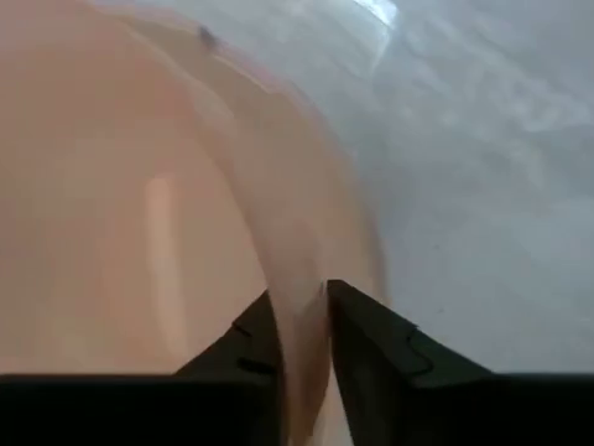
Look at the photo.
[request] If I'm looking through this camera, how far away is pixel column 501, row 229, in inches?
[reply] about 7.7in
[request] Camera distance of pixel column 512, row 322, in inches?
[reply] about 8.0in
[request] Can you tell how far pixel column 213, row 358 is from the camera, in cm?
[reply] about 6.1cm
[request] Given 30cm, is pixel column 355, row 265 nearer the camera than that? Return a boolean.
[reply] true
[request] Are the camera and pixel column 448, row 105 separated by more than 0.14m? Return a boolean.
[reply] true
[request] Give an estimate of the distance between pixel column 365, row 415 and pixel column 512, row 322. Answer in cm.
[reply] about 15.8cm
